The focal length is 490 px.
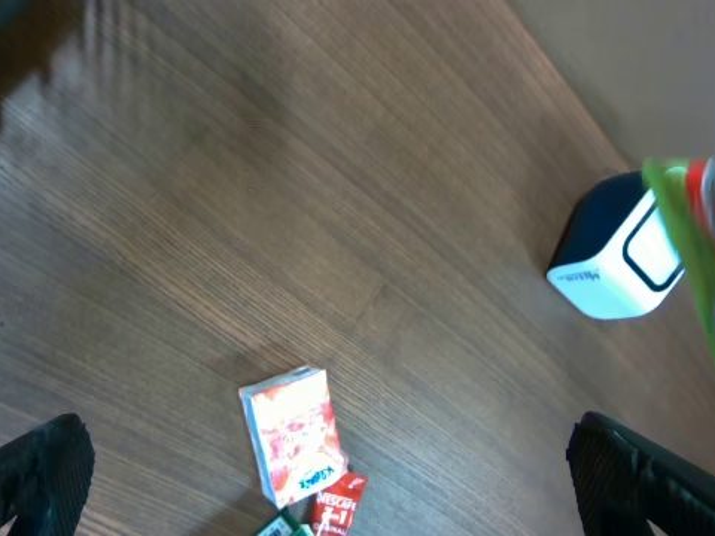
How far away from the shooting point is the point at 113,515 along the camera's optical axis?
26.8cm

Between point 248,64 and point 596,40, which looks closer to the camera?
point 248,64

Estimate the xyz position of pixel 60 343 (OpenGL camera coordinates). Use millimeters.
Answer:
(-164, -42, -257)

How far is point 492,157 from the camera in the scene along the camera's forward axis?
42.5 cm

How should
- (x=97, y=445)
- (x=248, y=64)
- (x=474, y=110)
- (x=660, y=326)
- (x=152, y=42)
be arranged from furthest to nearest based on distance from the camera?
(x=660, y=326) → (x=474, y=110) → (x=248, y=64) → (x=152, y=42) → (x=97, y=445)

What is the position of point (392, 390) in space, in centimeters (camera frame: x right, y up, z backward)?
(2.6, -9.2, -36.4)

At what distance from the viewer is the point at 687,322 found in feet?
1.846

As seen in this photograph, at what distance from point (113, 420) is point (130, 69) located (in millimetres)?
207

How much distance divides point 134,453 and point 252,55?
0.857 ft

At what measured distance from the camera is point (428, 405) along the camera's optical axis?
0.380m

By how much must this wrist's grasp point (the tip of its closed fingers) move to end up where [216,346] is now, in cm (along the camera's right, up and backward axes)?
(-8.3, -1.5, -20.5)

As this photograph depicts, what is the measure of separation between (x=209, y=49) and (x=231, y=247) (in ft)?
0.420

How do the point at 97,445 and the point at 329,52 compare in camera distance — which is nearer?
the point at 97,445

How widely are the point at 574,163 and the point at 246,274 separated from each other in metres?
0.345

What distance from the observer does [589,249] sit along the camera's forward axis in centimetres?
41.2

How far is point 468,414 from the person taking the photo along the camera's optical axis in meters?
0.400

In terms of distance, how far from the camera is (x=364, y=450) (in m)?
0.350

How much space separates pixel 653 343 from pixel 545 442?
0.612 ft

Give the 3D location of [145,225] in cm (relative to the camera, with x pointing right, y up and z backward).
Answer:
(-12.6, 2.5, -28.1)

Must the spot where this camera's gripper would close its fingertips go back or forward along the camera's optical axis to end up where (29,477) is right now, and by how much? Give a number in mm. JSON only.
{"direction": "back", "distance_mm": 21}

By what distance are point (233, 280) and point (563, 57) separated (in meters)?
0.384

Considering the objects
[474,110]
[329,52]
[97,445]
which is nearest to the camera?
[97,445]

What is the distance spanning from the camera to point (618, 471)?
8.1cm

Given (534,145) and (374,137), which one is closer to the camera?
(374,137)

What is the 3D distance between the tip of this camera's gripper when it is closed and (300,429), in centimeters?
21.0

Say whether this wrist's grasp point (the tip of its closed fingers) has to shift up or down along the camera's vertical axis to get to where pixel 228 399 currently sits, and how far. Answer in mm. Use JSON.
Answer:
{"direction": "down", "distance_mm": 50}

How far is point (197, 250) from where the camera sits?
0.972 feet
